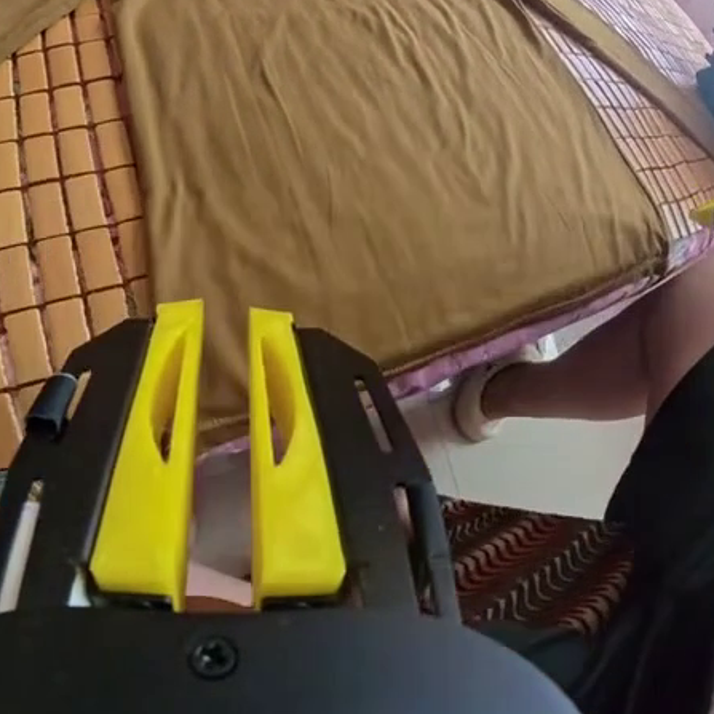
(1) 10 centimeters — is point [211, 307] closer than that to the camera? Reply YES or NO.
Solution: NO
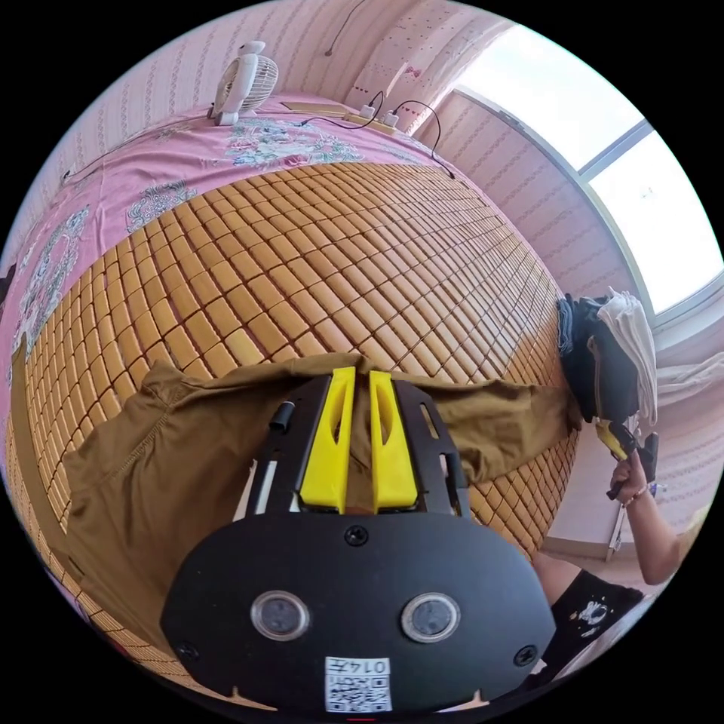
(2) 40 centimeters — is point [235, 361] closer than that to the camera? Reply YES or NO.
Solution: YES
